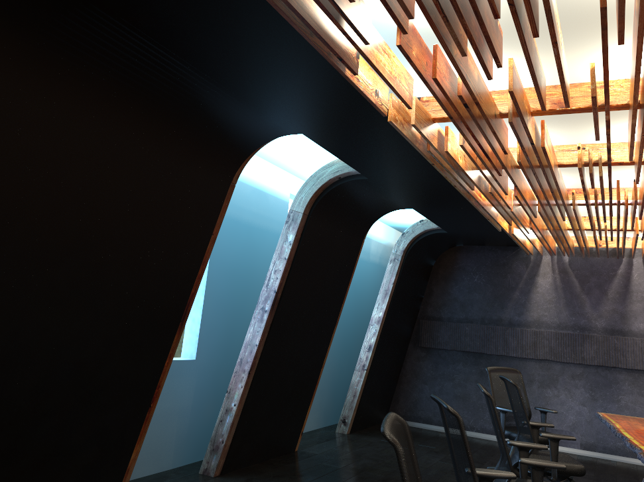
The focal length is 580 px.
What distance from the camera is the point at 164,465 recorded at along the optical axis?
6172 millimetres

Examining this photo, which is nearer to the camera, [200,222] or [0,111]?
[0,111]

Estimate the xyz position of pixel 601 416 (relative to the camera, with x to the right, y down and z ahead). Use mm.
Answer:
(3143, 1953, 6894)

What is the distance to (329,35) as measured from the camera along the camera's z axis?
2.80m

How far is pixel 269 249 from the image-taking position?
783cm

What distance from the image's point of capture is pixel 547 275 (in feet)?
31.8

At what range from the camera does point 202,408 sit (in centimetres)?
668

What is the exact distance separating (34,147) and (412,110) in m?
2.36

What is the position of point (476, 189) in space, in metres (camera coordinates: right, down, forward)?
(1.60, -0.54, 6.02)

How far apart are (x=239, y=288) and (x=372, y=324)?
2675 millimetres

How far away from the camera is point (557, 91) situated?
3.85m

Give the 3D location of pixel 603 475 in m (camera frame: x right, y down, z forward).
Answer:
(3.59, 2.95, 7.93)

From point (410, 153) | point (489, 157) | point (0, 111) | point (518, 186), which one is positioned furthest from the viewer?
point (518, 186)

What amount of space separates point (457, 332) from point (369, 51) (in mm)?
7937

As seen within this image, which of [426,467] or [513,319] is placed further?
[513,319]

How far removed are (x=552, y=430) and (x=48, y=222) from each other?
27.4 feet

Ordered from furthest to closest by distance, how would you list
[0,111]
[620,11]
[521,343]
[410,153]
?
[521,343]
[410,153]
[0,111]
[620,11]

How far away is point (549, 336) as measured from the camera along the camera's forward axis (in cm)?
953

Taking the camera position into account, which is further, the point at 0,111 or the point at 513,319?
the point at 513,319

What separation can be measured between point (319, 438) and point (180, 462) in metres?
2.61

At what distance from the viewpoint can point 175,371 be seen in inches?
246

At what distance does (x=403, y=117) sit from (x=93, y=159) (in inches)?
83.1

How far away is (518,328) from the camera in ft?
32.0
